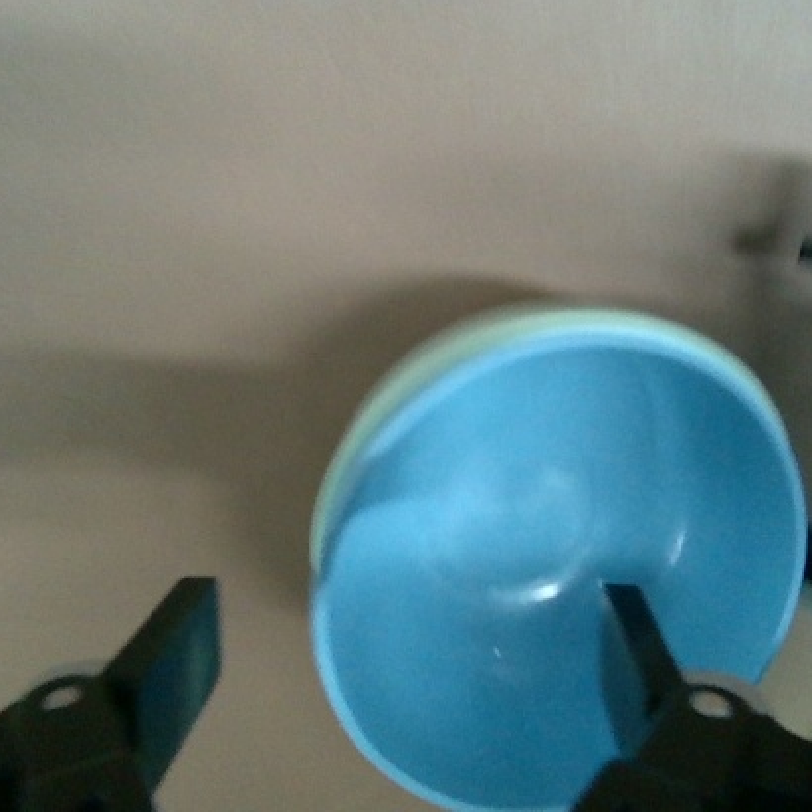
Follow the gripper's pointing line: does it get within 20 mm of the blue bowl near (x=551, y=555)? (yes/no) No.
